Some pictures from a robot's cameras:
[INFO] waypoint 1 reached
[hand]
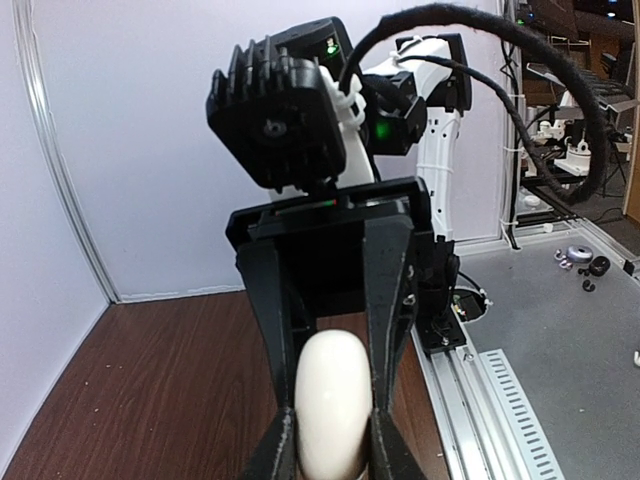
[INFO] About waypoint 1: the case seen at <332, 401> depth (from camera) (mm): 84
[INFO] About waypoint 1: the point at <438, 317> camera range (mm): 515
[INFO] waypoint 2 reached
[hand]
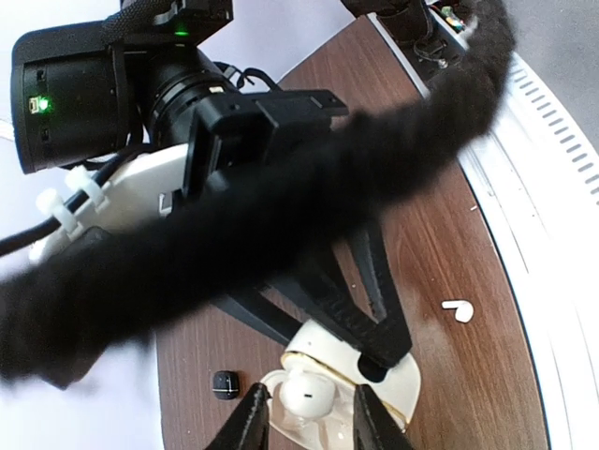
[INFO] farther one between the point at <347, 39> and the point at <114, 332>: point at <347, 39>
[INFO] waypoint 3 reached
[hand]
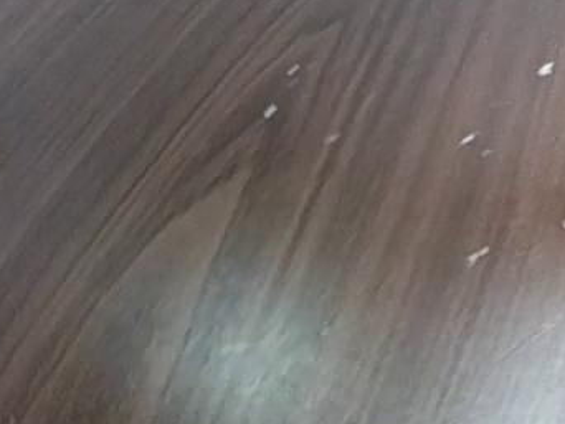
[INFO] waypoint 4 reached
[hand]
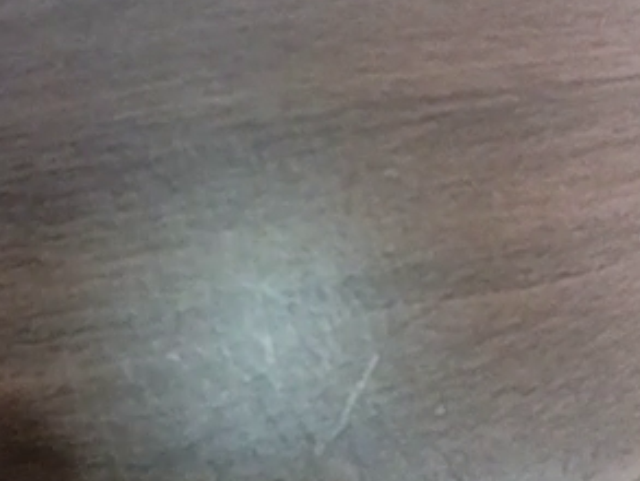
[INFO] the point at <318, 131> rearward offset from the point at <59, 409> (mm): 23
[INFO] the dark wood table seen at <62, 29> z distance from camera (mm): 118
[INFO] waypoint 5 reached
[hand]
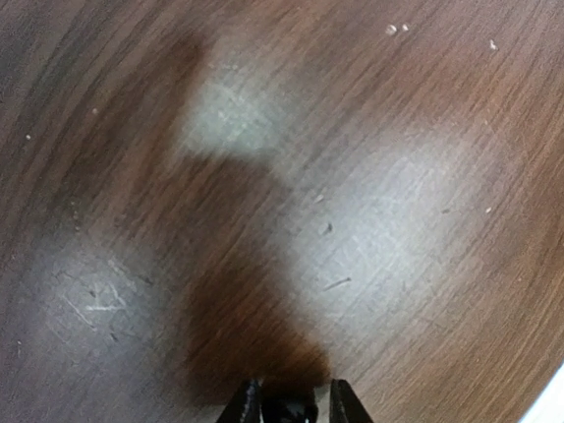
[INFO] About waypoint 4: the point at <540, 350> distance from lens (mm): 127
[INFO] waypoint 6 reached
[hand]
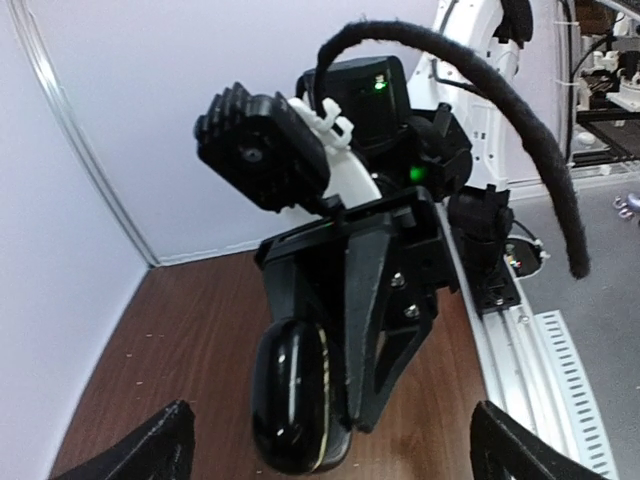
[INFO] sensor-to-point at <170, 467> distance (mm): 78
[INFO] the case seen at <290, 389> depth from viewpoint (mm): 91
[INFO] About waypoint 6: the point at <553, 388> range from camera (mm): 311
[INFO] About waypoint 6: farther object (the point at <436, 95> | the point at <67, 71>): point at <67, 71>
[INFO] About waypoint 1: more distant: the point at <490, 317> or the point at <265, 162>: point at <490, 317>
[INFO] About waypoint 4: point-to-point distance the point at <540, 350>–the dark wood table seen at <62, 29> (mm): 101
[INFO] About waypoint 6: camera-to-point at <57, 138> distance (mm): 559
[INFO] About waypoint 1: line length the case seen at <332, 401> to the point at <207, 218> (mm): 677
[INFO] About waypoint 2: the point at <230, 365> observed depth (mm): 450
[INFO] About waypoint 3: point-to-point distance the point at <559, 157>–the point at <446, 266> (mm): 72
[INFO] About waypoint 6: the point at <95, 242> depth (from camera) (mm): 654
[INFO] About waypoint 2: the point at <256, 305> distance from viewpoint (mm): 125
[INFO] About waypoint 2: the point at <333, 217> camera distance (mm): 115
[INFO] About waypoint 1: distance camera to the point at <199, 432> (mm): 403
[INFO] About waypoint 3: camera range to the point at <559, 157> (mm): 202
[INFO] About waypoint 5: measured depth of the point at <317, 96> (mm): 87
